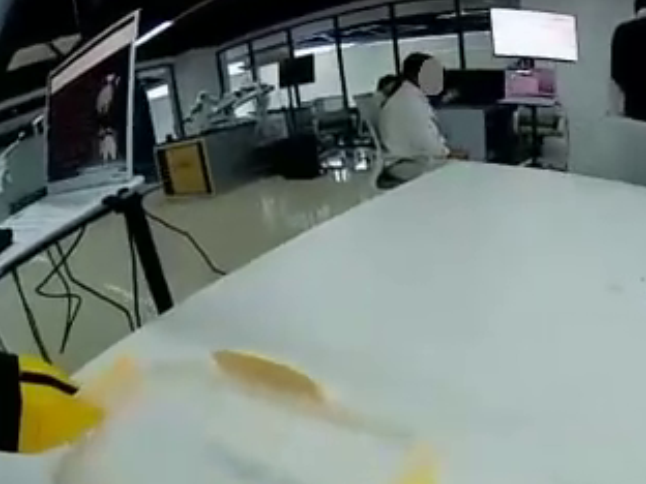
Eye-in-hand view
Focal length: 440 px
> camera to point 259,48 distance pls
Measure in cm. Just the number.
560.5
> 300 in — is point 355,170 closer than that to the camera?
yes
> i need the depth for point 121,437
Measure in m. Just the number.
0.295
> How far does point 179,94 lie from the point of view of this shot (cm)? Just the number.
569.9
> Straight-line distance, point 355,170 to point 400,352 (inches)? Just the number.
162.2
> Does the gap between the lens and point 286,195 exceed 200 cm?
yes
